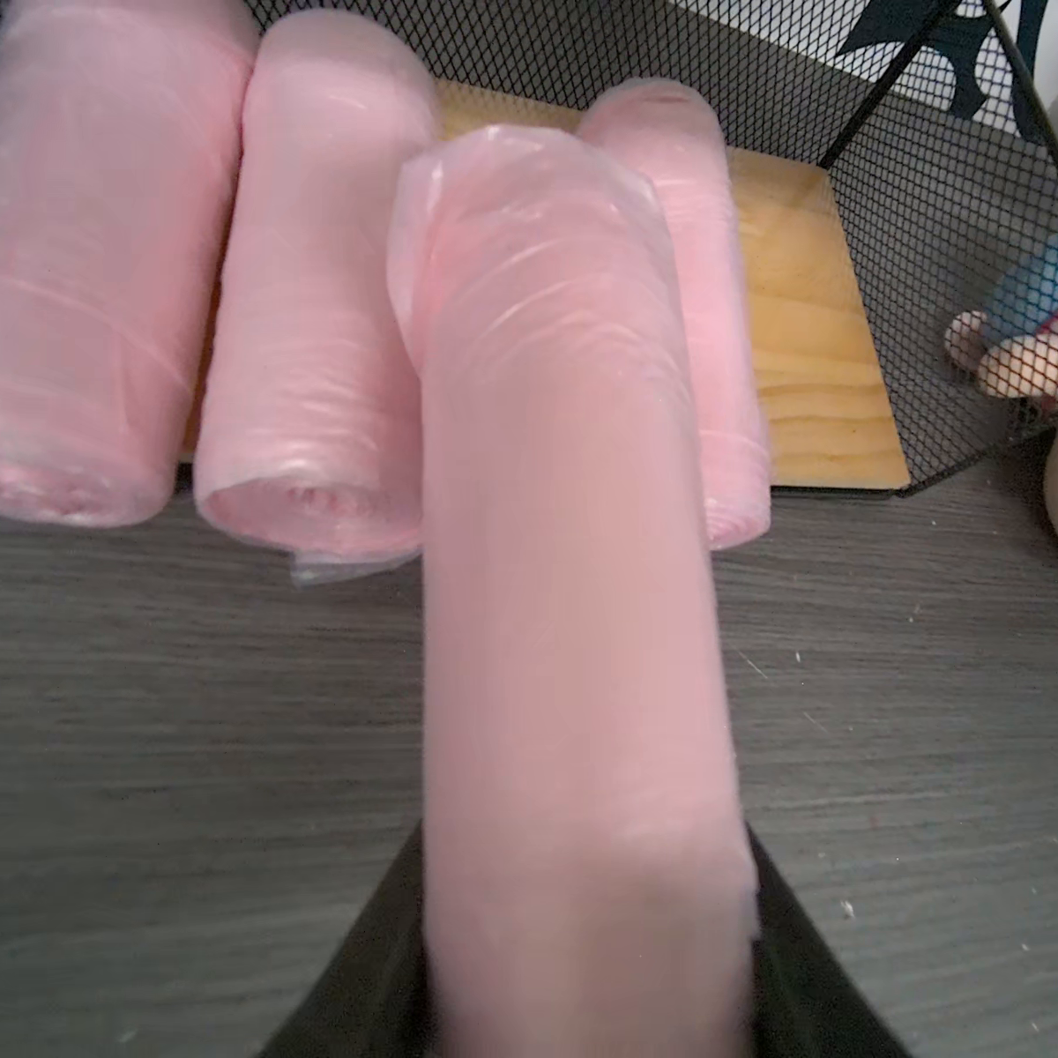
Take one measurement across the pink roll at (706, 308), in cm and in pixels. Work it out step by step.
Physical span ≈ 12.9 cm
Opposite edges: (633, 81), (770, 503)
Span in pixels = √((770 - 633)² + (503 - 81)²) = 444 px
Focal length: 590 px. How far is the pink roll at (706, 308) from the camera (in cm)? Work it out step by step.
Distance = focal length × physical span / span in pixels = 590 × 12.9 / 444 = 17.1 cm
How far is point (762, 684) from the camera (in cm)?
19.5
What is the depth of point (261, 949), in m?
0.13
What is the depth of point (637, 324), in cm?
8.9
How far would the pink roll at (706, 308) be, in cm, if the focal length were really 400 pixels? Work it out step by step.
Distance = focal length × physical span / span in pixels = 400 × 12.9 / 444 = 11.6 cm
